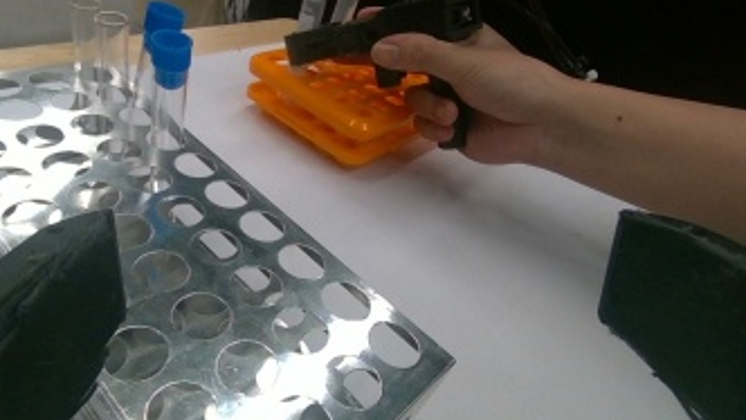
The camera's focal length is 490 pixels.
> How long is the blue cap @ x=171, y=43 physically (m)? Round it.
It measures roughly 0.02 metres.
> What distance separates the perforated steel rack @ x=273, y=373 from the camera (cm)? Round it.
Its depth is about 15 centimetres.
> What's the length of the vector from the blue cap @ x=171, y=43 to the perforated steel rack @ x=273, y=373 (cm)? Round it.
14 centimetres
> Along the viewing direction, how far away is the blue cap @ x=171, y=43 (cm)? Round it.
Roughly 20 centimetres from the viewpoint.
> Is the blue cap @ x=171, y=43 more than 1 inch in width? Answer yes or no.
No
